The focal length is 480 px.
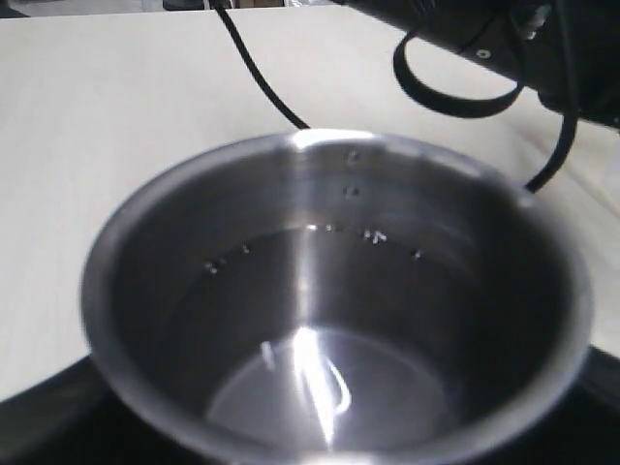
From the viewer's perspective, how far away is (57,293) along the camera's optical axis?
0.200 metres

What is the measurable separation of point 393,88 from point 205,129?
145 millimetres

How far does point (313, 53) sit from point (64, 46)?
204 mm

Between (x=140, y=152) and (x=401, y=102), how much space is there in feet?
0.591

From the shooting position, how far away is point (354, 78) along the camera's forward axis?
36.8 cm

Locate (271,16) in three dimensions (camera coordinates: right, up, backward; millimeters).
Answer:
(-36, 191, -469)

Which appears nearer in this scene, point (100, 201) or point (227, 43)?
point (100, 201)

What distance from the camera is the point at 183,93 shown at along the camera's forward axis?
0.341 m

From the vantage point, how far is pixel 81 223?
233 millimetres

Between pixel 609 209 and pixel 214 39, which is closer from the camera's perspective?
pixel 609 209

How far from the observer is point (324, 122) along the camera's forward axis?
315mm

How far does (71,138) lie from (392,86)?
0.223m

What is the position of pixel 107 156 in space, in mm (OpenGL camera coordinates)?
(-116, 32, -276)

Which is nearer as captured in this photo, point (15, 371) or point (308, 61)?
point (15, 371)

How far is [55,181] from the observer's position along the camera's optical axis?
257 millimetres

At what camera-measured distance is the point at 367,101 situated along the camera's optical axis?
13.39 inches

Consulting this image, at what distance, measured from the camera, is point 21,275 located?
206mm
